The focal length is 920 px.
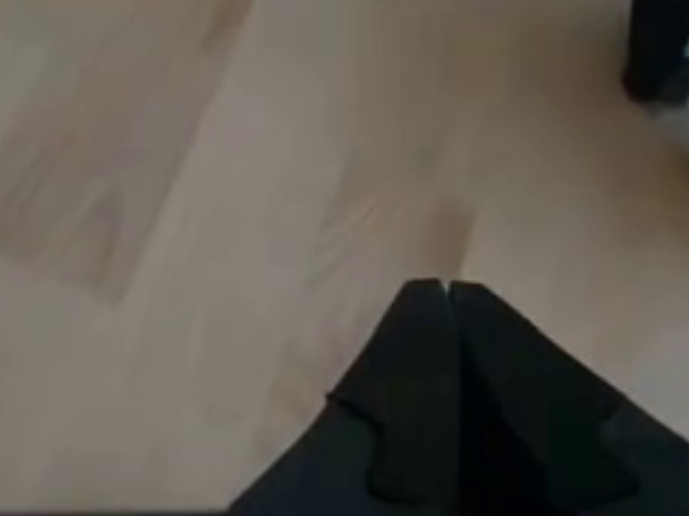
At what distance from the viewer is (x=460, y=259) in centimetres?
26.7

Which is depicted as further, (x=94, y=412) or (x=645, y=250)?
(x=645, y=250)

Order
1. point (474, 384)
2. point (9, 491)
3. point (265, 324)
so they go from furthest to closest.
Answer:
point (265, 324)
point (9, 491)
point (474, 384)

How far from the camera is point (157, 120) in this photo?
24.4 cm

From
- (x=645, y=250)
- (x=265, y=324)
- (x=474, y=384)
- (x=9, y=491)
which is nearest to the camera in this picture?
(x=474, y=384)

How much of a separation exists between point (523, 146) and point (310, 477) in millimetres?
237

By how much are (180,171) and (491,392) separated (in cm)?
17.5

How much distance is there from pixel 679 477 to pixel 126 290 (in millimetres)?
181

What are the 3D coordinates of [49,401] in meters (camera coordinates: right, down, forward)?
(-0.067, 0.032, 0.214)

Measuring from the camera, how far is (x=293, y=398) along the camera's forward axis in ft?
0.775

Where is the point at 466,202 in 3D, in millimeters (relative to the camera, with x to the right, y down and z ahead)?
(37, -17, 274)

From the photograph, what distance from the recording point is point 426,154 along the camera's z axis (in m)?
0.274

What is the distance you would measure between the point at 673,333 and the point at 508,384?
227 mm

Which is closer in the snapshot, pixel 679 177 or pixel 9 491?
pixel 9 491

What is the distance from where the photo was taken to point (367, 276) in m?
0.254

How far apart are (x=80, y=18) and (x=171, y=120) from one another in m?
0.037

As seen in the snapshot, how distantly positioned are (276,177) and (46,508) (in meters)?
0.100

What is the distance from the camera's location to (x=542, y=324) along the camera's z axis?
27.1 cm

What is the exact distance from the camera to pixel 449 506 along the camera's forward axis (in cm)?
6.3

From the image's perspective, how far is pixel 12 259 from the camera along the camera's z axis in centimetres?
22.0

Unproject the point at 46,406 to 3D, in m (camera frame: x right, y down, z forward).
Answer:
(-0.067, 0.033, 0.214)

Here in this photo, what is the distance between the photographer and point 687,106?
32.3cm

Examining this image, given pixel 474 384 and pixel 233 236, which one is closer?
pixel 474 384
